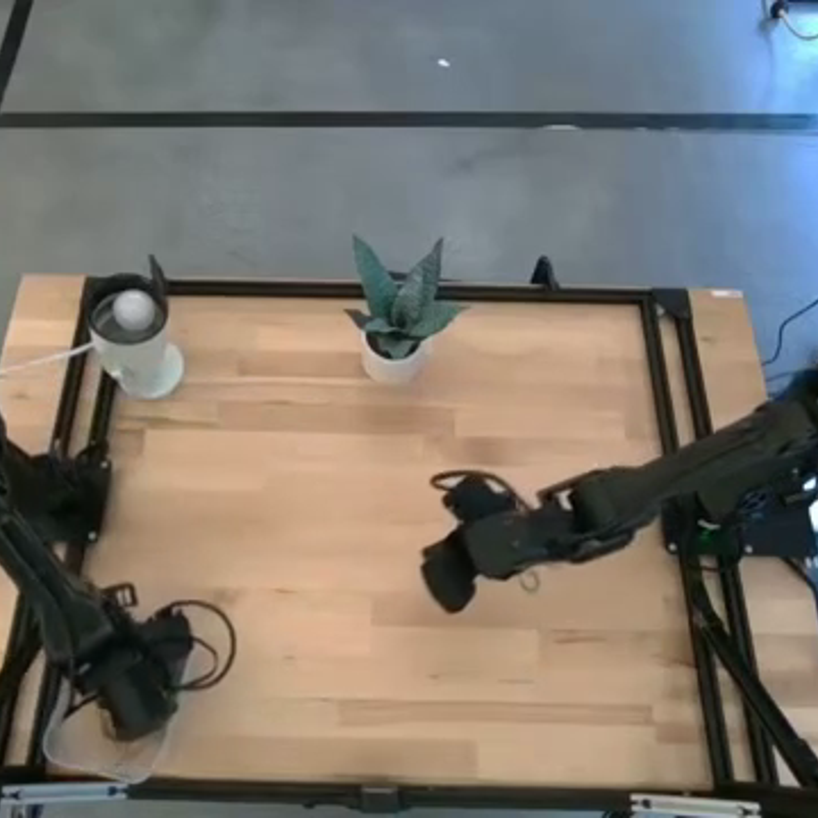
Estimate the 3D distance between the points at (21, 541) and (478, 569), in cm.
48.1
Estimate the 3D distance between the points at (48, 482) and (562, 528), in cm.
61.1
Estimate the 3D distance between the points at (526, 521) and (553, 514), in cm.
5.4
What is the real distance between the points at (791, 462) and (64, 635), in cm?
76.9
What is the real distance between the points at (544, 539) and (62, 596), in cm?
47.2
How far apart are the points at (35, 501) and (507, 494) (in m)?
0.582
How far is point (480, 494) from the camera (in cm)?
81.9
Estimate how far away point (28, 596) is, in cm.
68.4
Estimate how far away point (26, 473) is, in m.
0.839
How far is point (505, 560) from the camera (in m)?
0.704
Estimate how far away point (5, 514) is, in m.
0.659
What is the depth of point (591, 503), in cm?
72.2
